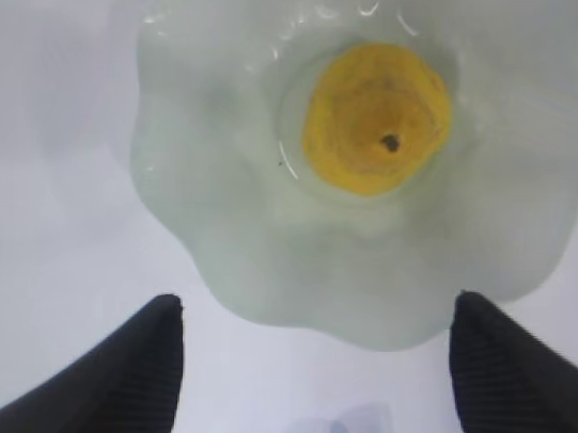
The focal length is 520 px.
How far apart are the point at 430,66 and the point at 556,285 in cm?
14.1

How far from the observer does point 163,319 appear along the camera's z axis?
0.347ft

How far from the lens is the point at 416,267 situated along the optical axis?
293mm

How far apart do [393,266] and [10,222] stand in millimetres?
214

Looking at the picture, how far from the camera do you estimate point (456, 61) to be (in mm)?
281

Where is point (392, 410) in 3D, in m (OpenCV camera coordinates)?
(0.058, 0.108, 0.299)

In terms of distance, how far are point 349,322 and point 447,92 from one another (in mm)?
140

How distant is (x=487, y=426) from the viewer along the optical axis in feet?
0.328

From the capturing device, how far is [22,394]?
12.04 inches

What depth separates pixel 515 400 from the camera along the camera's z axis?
3.46 inches

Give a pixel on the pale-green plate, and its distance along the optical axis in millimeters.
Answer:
[213, 199], 293 millimeters

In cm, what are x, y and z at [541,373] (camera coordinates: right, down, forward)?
(4.0, 2.5, 8.4)

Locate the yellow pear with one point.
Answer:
(377, 114)

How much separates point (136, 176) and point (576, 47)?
253mm

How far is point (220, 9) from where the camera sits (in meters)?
0.269

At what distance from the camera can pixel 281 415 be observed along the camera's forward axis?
0.987 feet
